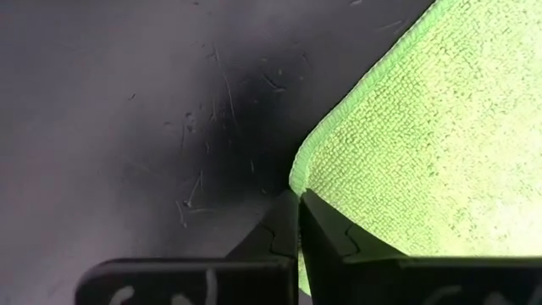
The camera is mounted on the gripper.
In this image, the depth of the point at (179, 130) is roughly 4.1 inches.
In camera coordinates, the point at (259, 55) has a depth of 4.0 inches.
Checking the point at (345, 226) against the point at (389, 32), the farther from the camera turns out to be the point at (389, 32).
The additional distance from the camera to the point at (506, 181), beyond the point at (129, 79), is 1.2 inches.
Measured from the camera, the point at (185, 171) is 4.2 inches away.
